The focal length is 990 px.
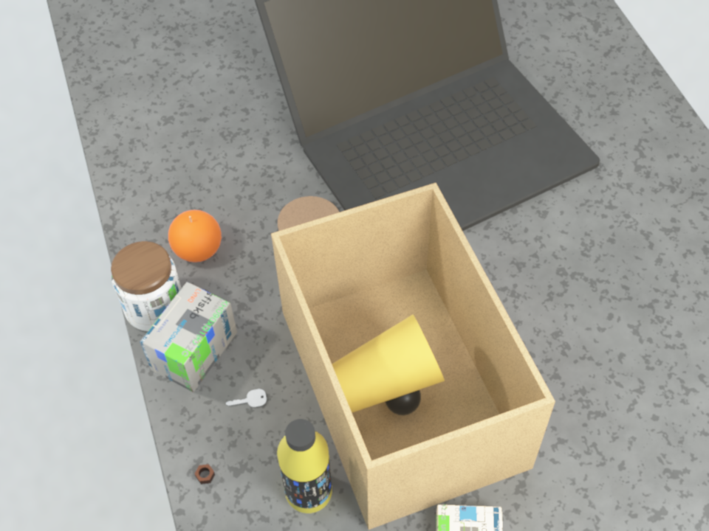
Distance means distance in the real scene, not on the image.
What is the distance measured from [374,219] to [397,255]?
95mm

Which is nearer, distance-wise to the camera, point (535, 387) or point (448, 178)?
point (535, 387)

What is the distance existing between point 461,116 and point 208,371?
0.519m

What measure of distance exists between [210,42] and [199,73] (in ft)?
0.220

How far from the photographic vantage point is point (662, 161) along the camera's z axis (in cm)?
137.6

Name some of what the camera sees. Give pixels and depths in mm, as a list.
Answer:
- box (189, 336): 1149 mm
- nut (202, 469): 1126 mm

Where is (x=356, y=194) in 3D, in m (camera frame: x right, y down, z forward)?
(0.002, -0.096, 1.338)

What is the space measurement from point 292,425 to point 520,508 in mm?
290

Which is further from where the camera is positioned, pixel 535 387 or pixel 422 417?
pixel 422 417

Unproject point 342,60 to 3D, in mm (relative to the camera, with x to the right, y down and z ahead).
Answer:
(-17, -283, 1369)

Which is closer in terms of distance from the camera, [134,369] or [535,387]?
[535,387]

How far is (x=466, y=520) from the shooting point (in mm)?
1064

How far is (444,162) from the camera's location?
1365 millimetres

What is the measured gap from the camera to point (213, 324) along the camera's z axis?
3.800ft

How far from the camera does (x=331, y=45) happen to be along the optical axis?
1355 millimetres

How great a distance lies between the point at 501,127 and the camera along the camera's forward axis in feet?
4.591

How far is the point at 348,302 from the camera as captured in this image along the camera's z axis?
1.251 metres

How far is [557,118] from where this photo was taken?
140.9 cm
